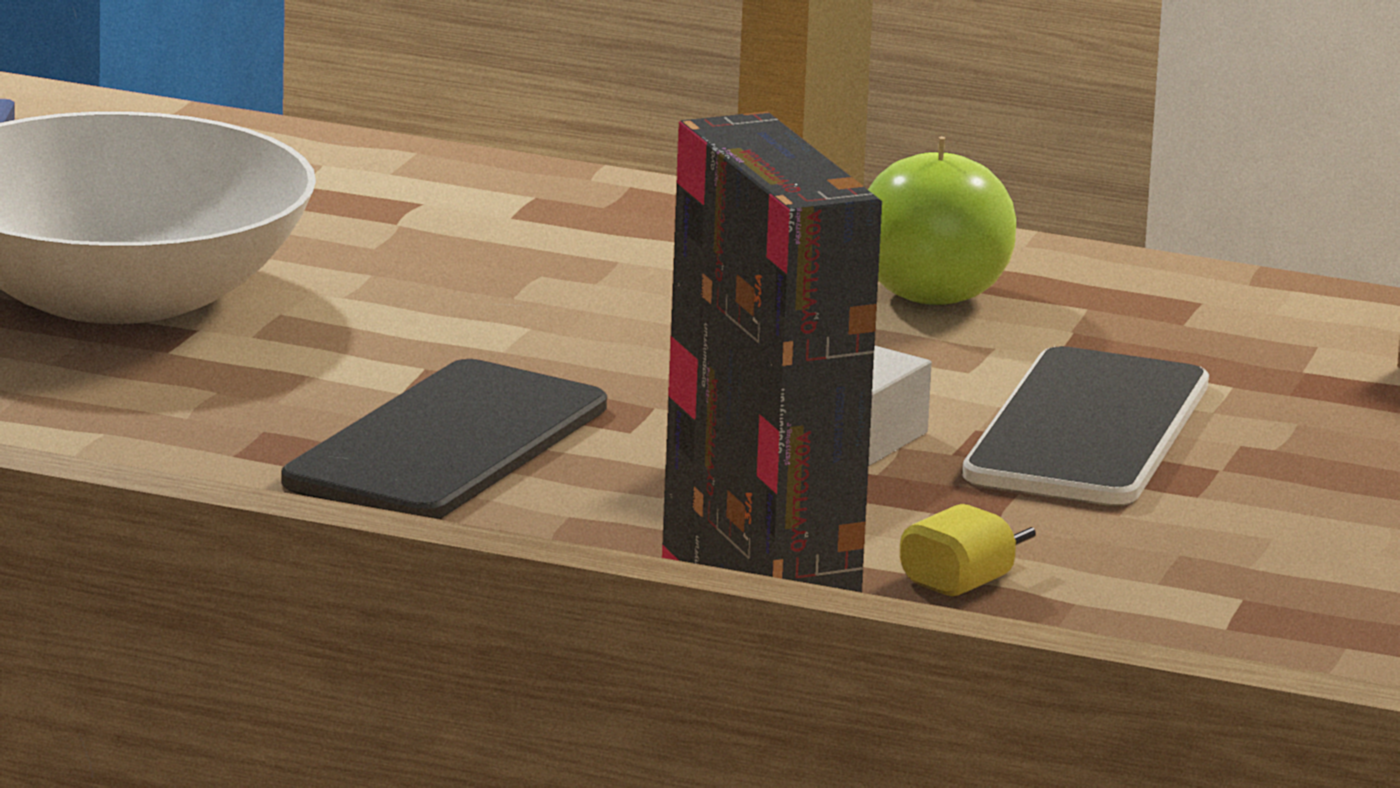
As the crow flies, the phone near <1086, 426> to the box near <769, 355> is 0.3 metres.
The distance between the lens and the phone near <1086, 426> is 2.6 metres.
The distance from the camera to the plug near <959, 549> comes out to 2.4 metres.
